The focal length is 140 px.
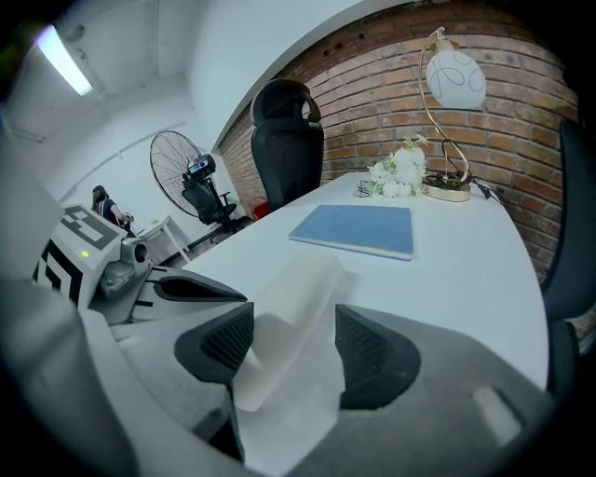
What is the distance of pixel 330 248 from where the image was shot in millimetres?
230

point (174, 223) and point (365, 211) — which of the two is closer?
point (365, 211)

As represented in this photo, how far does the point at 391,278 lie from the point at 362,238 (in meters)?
0.080

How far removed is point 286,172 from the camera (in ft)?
1.481

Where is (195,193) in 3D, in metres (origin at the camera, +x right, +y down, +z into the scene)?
(-1.575, -0.682, 1.909)

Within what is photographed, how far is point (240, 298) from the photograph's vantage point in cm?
13.8

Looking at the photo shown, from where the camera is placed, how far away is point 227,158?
194.2 cm

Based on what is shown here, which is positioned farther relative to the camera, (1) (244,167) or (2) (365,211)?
(1) (244,167)

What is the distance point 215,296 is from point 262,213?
142.4 centimetres

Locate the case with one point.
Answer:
(280,316)

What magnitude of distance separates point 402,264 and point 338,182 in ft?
1.593

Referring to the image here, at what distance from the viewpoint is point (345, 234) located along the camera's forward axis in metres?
0.235

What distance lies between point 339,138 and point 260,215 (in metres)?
1.091

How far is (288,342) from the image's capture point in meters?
0.121

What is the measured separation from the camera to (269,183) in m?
0.415

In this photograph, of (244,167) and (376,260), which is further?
(244,167)

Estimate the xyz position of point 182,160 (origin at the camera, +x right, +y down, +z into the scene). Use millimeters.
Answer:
(-1911, -1283, 1844)

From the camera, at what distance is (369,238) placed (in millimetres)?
207
